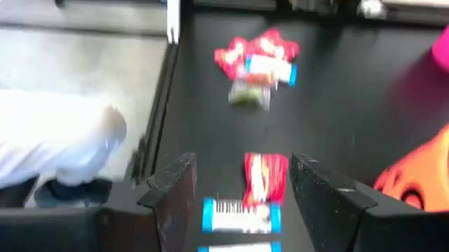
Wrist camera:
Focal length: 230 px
[request] whats the distance gripper tips -> the red candy packet near (x=265, y=165)
Tell me briefly.
[reply] 0.199 m from the fingertips.
